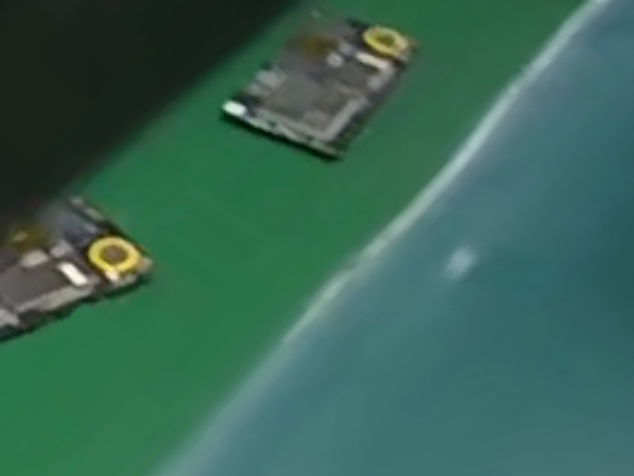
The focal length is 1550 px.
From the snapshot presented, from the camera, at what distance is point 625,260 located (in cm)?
77.6

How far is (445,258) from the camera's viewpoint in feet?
2.444

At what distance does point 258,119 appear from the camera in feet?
2.652

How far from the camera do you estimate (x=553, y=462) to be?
0.710 m

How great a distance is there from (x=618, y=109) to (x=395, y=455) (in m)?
0.251

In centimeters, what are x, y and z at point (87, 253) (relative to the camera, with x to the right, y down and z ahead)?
(-10.5, 0.7, 70.4)

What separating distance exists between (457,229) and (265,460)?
16.3 centimetres

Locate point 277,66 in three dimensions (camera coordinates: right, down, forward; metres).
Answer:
(-0.021, -0.093, 0.838)

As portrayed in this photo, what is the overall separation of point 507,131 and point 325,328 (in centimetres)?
15.8

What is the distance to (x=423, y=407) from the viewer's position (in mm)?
702

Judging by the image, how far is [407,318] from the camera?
0.722 m

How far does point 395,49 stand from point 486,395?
0.764ft

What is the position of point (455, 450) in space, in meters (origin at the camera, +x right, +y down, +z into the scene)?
(0.060, 0.093, 0.696)

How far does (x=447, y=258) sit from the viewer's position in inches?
29.37

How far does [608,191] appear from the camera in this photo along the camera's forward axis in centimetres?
78.6

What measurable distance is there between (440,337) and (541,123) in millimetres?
140

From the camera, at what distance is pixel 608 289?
2.523 ft

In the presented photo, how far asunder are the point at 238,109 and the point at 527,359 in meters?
0.200
